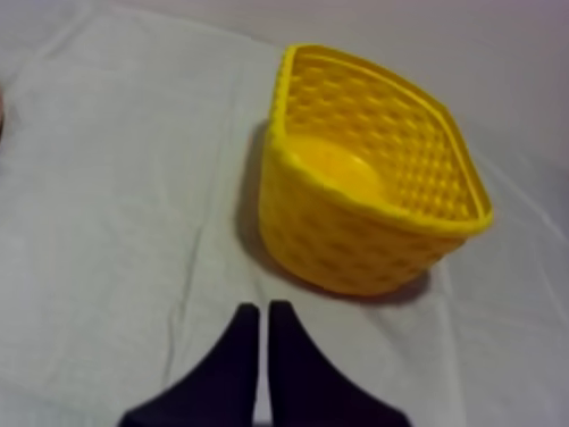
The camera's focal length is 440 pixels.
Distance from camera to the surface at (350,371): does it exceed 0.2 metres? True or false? true
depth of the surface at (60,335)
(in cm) 25.1 centimetres
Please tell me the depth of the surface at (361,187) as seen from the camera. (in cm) 46.4 centimetres
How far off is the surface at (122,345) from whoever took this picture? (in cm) 26.3 centimetres
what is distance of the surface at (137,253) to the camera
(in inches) 12.4 inches
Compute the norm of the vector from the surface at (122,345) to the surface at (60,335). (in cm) 4.2 centimetres
